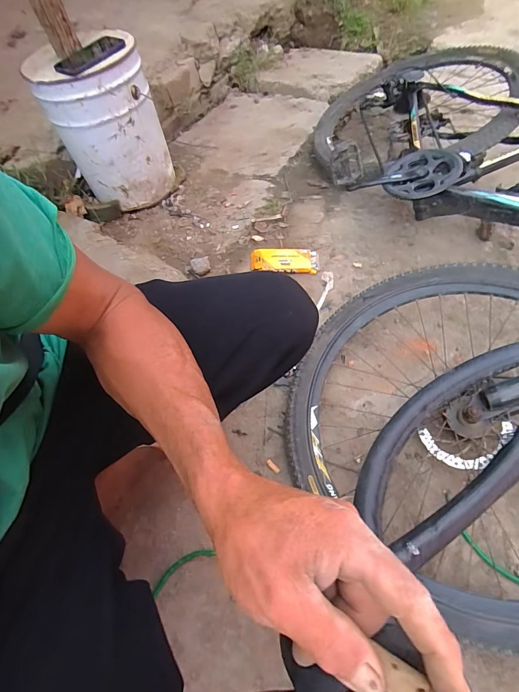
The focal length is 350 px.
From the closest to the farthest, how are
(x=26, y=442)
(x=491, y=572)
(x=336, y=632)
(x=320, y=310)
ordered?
(x=336, y=632) → (x=26, y=442) → (x=491, y=572) → (x=320, y=310)

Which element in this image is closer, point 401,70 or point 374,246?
point 374,246

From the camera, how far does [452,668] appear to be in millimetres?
161

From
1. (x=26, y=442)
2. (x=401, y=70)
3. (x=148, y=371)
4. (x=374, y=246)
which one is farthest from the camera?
(x=401, y=70)

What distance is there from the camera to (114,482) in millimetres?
687

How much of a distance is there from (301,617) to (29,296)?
26.3 cm

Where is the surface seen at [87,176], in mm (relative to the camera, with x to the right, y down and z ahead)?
(-516, -508, 1040)

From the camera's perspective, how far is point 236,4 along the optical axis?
5.820 feet

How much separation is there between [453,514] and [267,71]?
6.658ft

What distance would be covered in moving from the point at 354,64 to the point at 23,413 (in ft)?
7.468

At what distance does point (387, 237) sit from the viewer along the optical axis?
1031 millimetres

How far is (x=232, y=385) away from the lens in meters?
0.410

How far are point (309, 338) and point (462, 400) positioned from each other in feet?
1.208

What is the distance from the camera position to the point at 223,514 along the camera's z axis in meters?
0.209

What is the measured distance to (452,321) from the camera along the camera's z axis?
0.852 meters

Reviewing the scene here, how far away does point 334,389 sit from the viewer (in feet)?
2.517

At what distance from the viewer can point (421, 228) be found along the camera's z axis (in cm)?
104.4

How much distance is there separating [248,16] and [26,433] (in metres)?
2.292

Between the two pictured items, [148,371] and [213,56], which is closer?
[148,371]

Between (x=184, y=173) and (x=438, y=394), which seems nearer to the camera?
(x=438, y=394)

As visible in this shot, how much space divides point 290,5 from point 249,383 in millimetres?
2517

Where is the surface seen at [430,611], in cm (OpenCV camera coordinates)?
(8.4, 13.1, 17.1)

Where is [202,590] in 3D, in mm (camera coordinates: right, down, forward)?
(-97, 415, 588)
